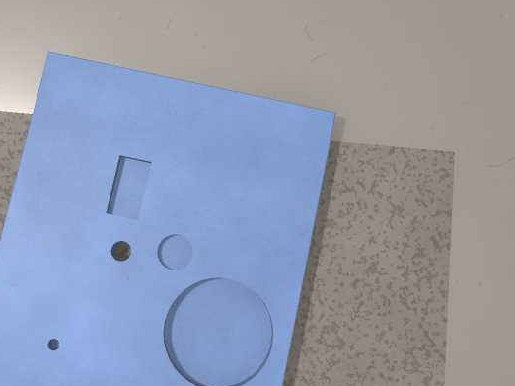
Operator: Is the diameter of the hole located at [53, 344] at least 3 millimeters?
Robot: yes
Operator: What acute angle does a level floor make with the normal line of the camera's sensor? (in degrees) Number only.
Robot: 81
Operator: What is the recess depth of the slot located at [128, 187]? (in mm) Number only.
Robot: 5
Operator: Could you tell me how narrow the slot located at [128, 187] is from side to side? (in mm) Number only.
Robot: 15
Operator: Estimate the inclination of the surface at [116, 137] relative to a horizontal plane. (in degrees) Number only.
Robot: 0
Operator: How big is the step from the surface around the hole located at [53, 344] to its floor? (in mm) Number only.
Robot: 7
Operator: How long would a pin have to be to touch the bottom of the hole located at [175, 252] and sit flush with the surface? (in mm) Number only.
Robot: 3
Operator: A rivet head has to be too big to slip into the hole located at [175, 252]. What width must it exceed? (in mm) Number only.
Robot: 16
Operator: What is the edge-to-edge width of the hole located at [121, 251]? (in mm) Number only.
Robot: 9
